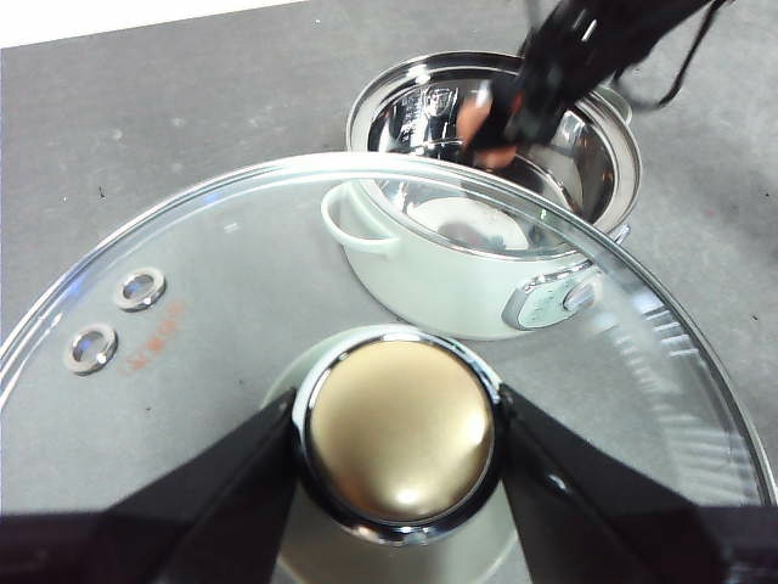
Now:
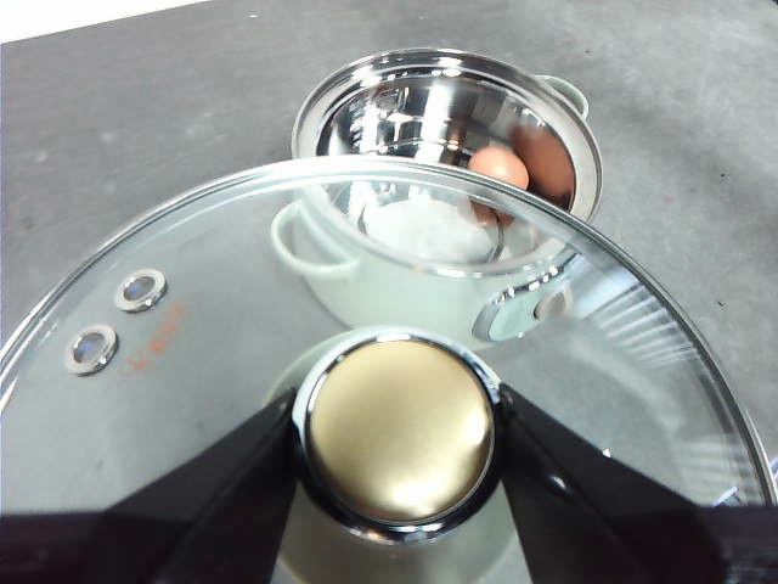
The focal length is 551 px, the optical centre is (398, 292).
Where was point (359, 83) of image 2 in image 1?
[412, 80]
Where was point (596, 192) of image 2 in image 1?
[633, 193]
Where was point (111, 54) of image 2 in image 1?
[186, 48]
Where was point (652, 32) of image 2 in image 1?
[704, 54]
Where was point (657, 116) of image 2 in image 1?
[703, 134]
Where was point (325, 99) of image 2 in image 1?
[378, 94]
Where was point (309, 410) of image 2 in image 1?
moved
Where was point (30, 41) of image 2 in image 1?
[114, 32]
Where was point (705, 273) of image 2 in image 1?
[741, 287]
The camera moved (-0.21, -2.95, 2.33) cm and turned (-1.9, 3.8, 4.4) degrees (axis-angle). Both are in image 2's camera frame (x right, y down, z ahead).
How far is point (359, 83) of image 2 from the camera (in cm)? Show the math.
Same point in image 1: (412, 80)
Lens distortion: small
Without the rotation = (412, 80) rotated by (1.9, -3.8, -4.4) degrees = (358, 59)
Parallax in y = 59 - 83 = -24 px
Pixels from centre = 59 - 292 = -233 px
Depth = (focal length × move down - pixels from centre × move ahead) / parallax = (551 × (-2.95) - (-233) × 2.33) / (-24) = (-1625.45 - (-542.89)) / (-24) = -1082.56 / (-24) = 45.1 cm
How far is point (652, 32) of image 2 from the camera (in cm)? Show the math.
Same point in image 1: (704, 54)
Lens distortion: small
Without the rotation = (704, 54) rotated by (1.9, -3.8, -4.4) degrees = (643, 19)
Parallax in y = 19 - 32 = -13 px
Pixels from centre = 19 - 292 = -273 px
Depth = (focal length × move down - pixels from centre × move ahead) / parallax = (551 × (-2.95) - (-273) × 2.33) / (-13) = (-1625.45 - (-636.09)) / (-13) = -989.36 / (-13) = 76.1 cm
